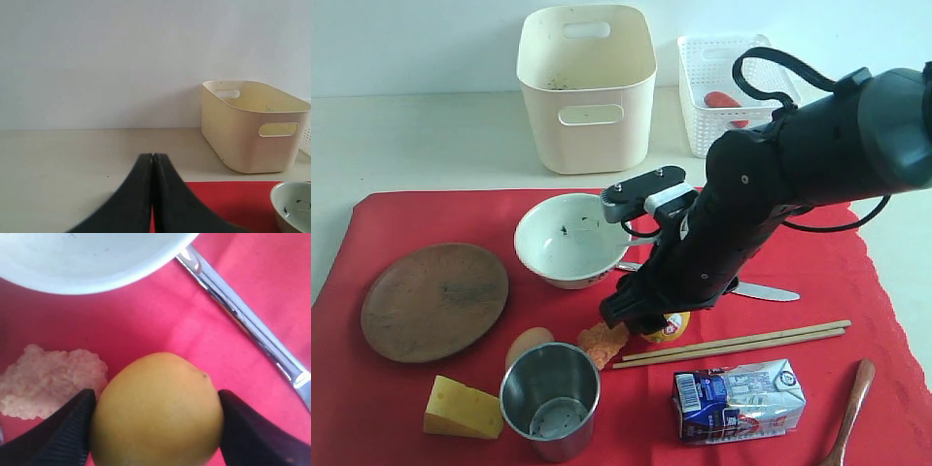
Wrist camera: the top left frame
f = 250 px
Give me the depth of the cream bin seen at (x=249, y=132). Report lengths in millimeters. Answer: 471 millimeters
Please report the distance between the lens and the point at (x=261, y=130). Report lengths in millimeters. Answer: 543 millimeters
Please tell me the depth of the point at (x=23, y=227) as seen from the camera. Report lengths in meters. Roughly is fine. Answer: 0.38 meters
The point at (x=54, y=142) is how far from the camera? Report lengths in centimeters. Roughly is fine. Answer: 61 centimeters
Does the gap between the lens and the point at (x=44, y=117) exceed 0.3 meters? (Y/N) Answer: Y
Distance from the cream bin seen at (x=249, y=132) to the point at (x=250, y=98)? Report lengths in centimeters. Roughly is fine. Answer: 22 centimeters
